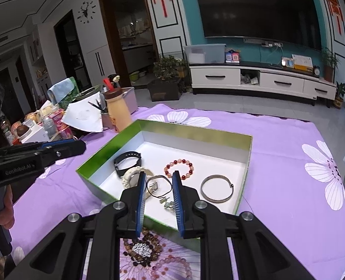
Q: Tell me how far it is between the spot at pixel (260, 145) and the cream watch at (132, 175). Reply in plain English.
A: The Euclidean distance from the spot at pixel (260, 145) to the cream watch at (132, 175) measures 0.304 m.
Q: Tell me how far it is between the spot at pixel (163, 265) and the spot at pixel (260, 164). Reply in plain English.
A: The Euclidean distance from the spot at pixel (163, 265) to the spot at pixel (260, 164) measures 0.269 m.
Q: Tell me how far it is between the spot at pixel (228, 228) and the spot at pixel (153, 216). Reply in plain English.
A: The Euclidean distance from the spot at pixel (228, 228) to the spot at pixel (153, 216) measures 0.201 m.
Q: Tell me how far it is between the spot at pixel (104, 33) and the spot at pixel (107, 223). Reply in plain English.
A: The Euclidean distance from the spot at pixel (104, 33) to the spot at pixel (107, 223) measures 2.933 m.
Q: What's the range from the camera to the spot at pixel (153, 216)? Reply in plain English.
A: The distance between the lens and the spot at pixel (153, 216) is 0.236 m.
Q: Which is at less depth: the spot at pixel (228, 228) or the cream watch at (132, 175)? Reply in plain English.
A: Comparing the spot at pixel (228, 228) and the cream watch at (132, 175), the smaller distance from the camera belongs to the spot at pixel (228, 228).
